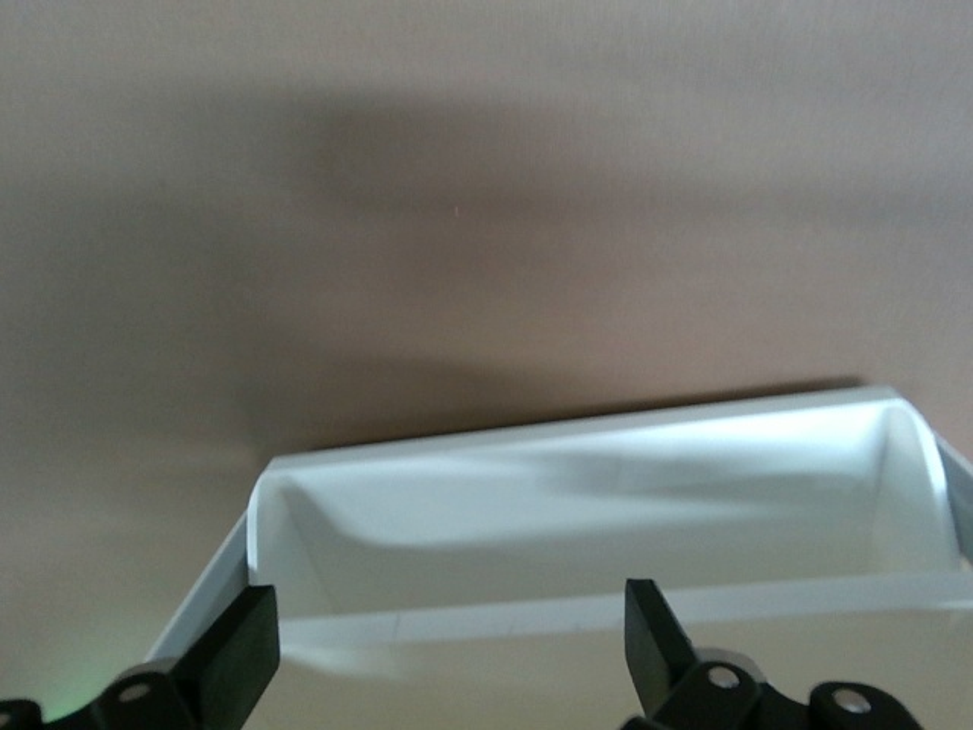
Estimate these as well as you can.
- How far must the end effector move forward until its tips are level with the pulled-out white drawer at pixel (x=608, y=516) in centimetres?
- 7.9 cm
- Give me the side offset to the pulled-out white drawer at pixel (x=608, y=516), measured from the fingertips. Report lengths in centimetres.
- Right by 5.9 cm
